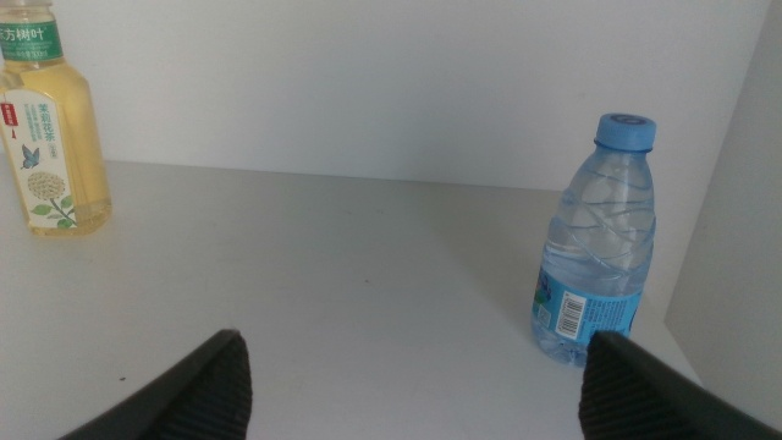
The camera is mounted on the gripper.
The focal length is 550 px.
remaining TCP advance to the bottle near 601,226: 8.3 in.
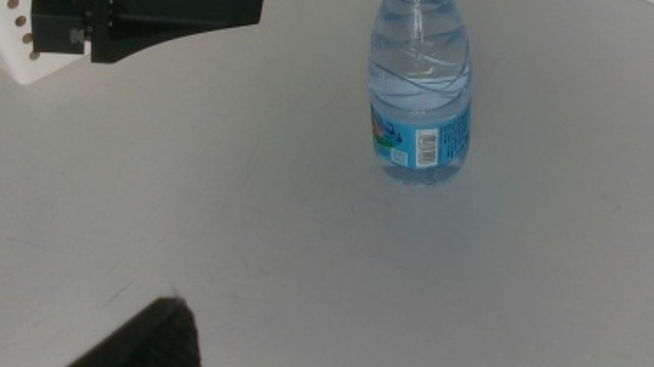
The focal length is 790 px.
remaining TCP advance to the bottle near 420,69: 13.0 in.
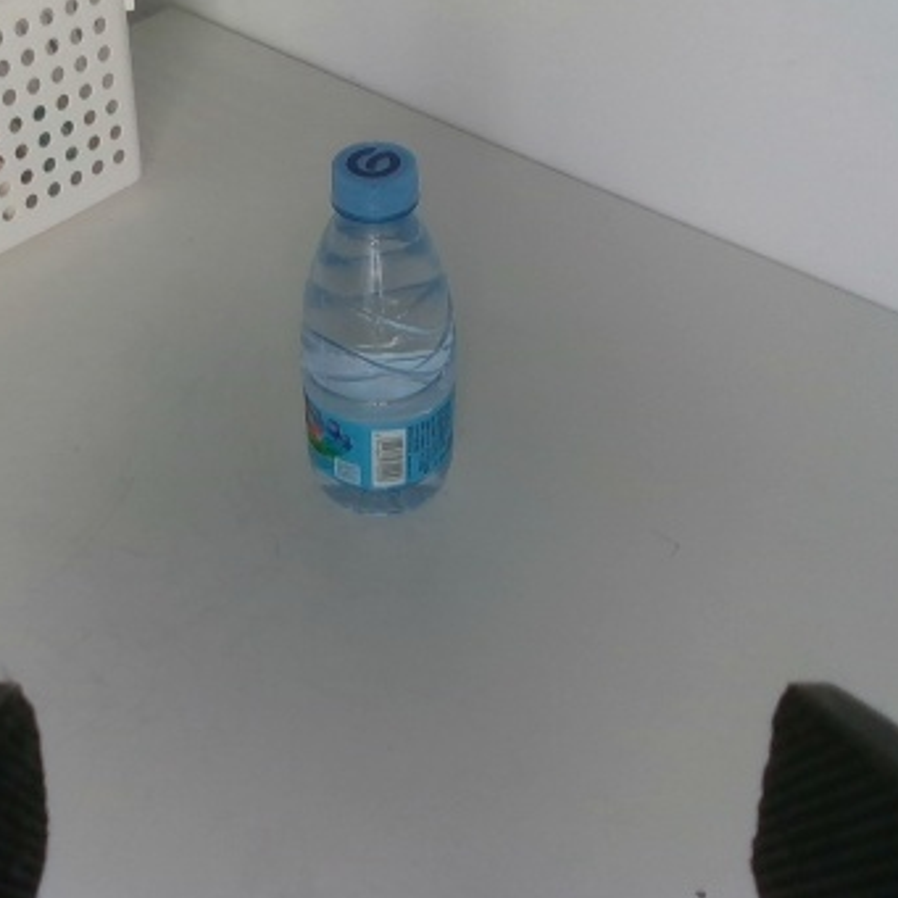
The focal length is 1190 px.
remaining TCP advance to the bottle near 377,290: 12.9 in.
